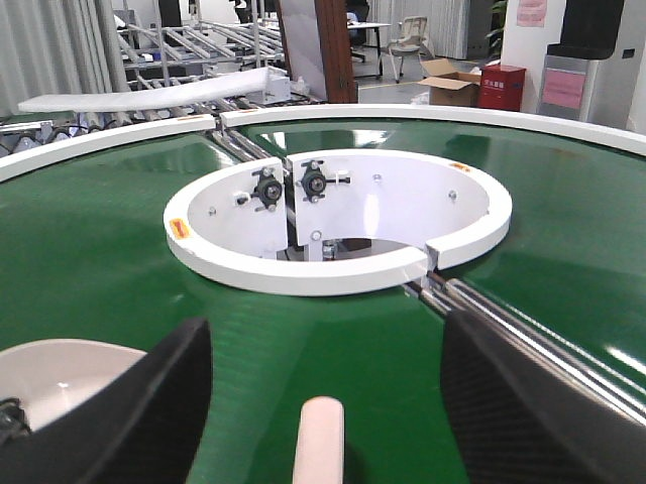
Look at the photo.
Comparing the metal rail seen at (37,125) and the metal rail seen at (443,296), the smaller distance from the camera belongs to the metal rail seen at (443,296).
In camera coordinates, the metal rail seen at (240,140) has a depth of 1442 millimetres.
